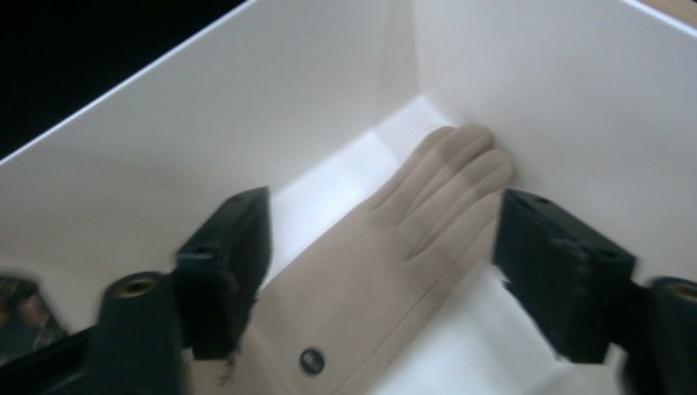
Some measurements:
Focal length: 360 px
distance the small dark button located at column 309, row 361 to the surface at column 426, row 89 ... 8 inches
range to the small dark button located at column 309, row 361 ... 8 inches
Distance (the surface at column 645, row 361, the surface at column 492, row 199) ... 6 inches
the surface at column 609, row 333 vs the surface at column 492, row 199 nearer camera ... The surface at column 609, row 333
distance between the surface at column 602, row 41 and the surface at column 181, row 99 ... 8 inches
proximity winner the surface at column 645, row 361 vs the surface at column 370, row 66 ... The surface at column 645, row 361
